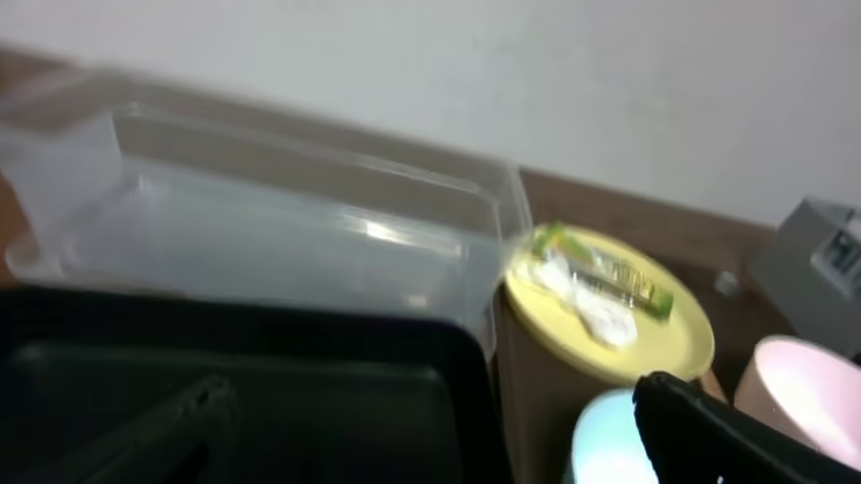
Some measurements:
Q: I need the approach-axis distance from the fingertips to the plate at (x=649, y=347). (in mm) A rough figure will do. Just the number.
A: 211
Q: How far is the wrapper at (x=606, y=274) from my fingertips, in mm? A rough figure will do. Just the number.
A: 356
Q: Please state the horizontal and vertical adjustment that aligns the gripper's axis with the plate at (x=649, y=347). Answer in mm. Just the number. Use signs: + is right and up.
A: +176, -161
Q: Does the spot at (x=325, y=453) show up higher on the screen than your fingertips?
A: no
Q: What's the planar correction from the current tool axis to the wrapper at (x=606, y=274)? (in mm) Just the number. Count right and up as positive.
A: +163, -136
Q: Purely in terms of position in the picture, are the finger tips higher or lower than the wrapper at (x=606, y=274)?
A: lower
